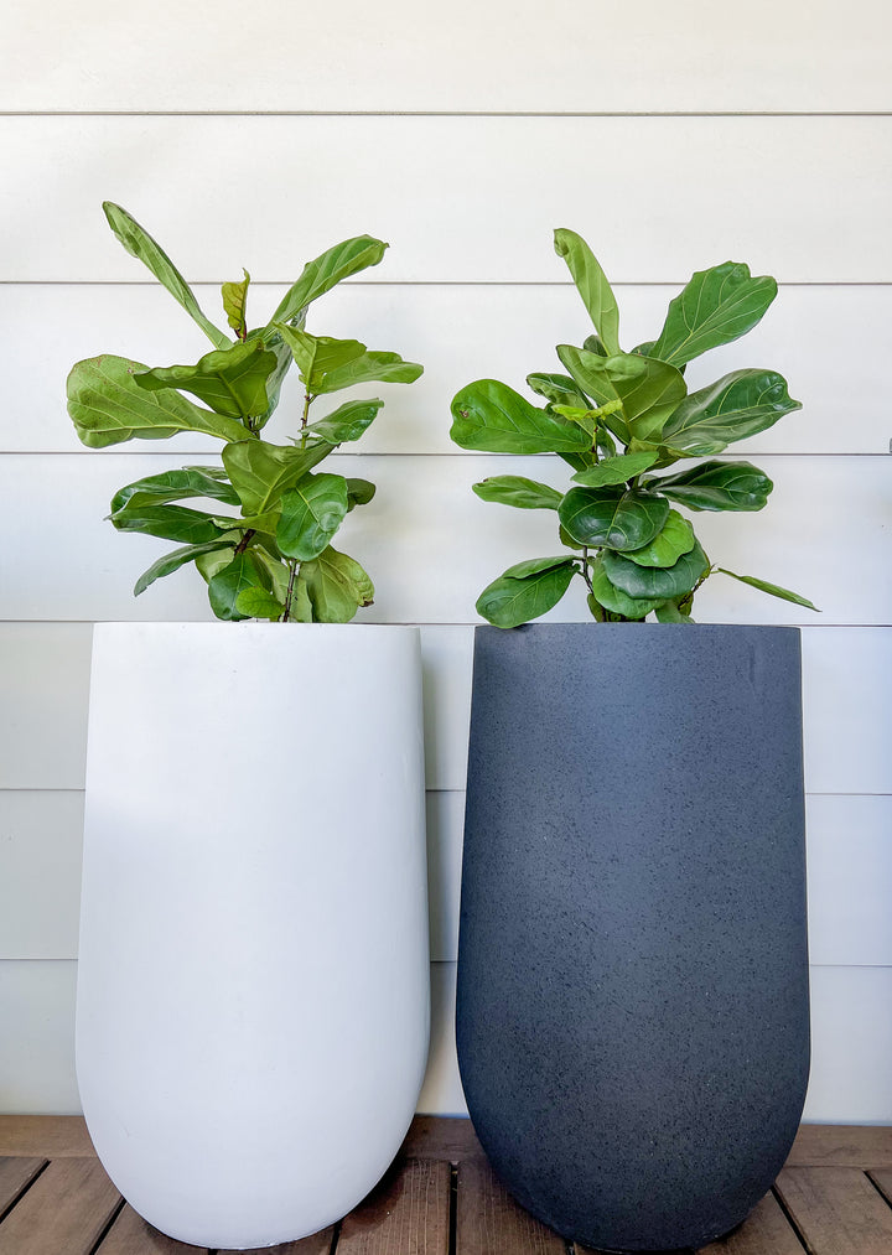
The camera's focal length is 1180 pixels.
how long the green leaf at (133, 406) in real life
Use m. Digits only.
0.2
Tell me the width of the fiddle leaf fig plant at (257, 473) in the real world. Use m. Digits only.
0.4
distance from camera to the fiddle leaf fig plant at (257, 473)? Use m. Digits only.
1.4
